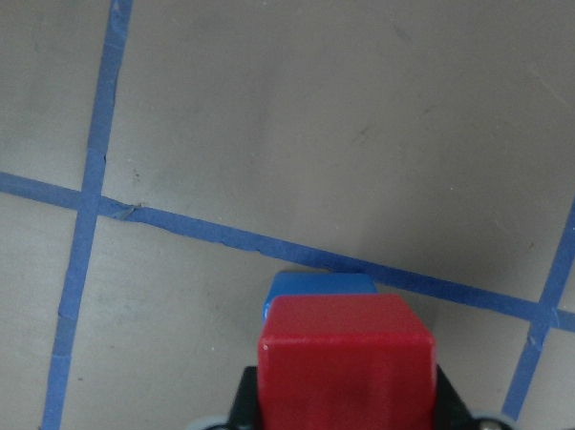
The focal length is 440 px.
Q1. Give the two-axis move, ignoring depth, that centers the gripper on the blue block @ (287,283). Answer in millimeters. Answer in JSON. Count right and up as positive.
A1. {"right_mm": -21, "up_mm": 26}

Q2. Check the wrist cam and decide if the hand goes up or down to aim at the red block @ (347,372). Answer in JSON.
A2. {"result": "up"}

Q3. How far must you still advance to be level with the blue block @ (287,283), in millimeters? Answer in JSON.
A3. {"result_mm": 52}

